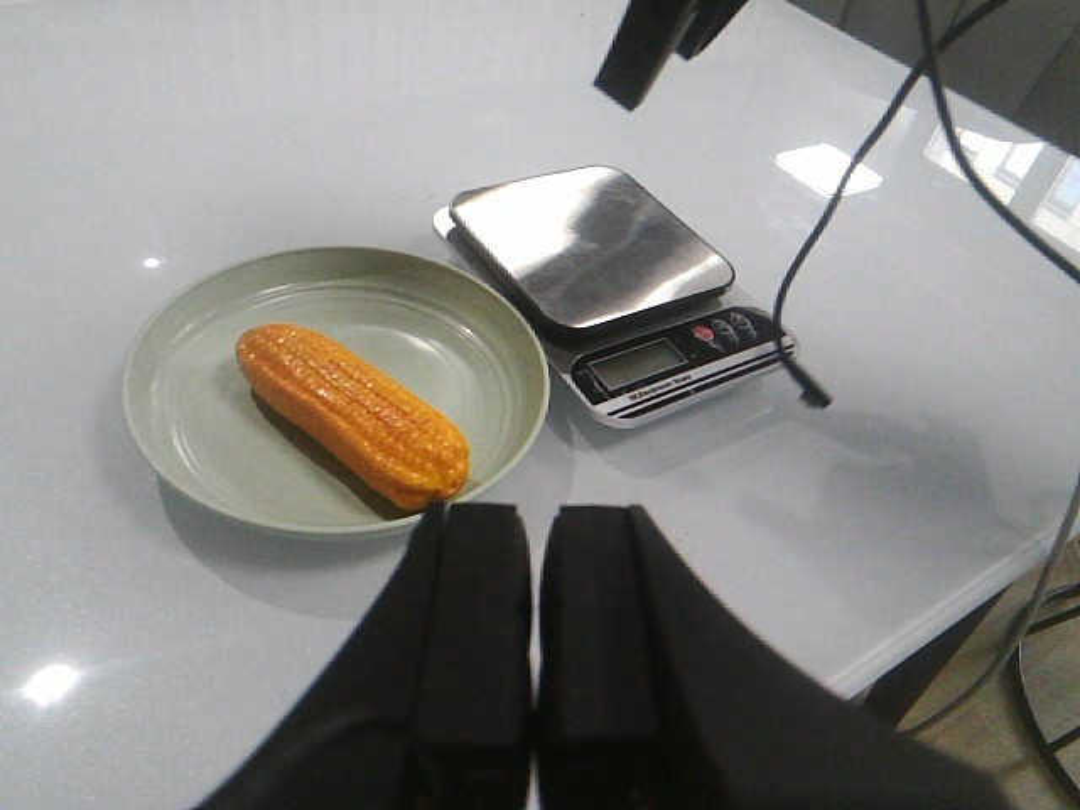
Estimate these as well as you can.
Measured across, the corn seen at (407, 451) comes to 0.04 metres.
